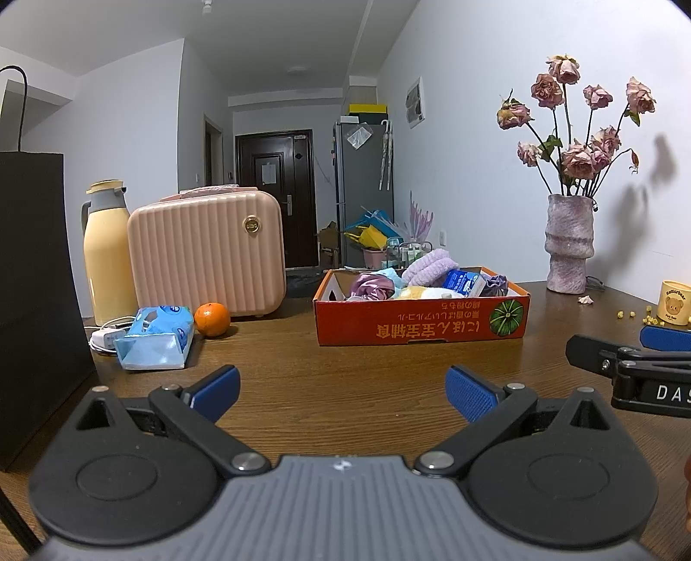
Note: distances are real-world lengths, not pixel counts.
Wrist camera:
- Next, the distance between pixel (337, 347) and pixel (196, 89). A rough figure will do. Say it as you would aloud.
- three hundred thirty-nine centimetres
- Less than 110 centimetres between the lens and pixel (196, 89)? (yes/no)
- no
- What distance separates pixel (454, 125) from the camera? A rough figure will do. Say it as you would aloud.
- one hundred sixty-one centimetres
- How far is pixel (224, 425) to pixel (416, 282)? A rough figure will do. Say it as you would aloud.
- forty centimetres
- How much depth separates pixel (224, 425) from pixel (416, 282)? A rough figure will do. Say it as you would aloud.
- twenty-seven centimetres
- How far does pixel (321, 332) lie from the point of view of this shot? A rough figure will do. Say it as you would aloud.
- forty-six centimetres
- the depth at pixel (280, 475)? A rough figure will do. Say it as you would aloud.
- five centimetres
